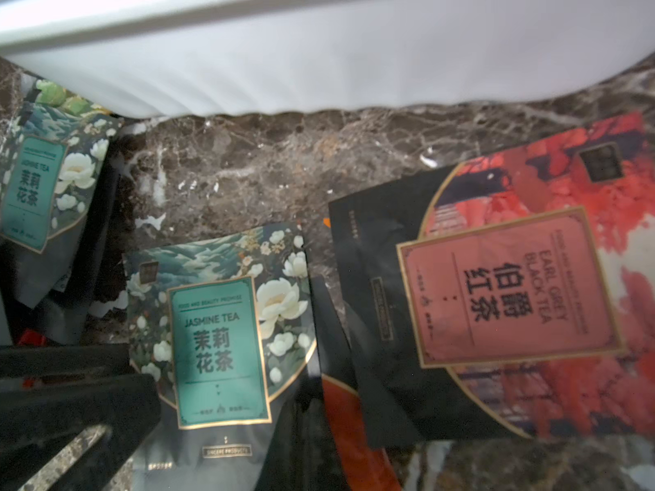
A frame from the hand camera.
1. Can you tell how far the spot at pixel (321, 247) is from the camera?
~0.11 m.
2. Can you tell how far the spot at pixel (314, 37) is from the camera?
~0.06 m.
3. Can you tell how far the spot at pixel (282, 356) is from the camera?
~0.10 m.
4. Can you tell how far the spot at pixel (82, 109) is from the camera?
~0.12 m.
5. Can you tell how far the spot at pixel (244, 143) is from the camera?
~0.12 m.
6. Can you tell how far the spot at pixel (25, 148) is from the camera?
~0.12 m.
